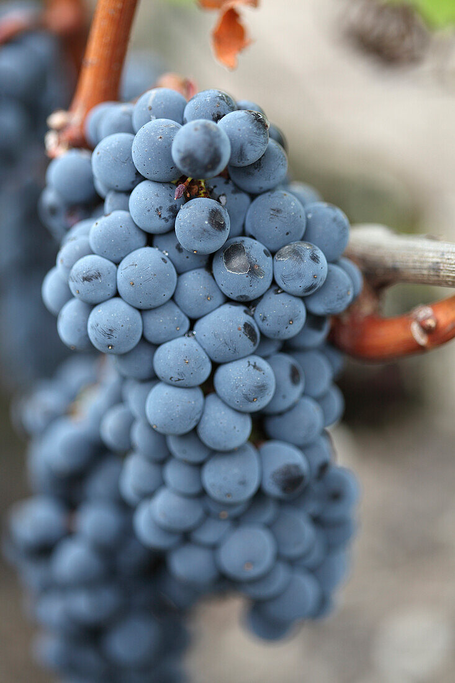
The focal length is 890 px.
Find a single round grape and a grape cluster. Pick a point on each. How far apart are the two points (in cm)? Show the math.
Single round grape: pixel (232, 475), depth ≈ 20.2 cm
Grape cluster: pixel (215, 346), depth ≈ 18.8 cm
Difference in the image plane ≈ 3.0 cm
Depth difference = 20.2 - 18.8 = 1.4 cm
Distance = sqrt(difference in the image plane^2 + depth difference^2) = sqrt(3.0^2 + 1.4^2) = 3.3 cm
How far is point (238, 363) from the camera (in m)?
0.19
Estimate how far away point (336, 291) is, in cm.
19.4
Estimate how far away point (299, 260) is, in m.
0.19
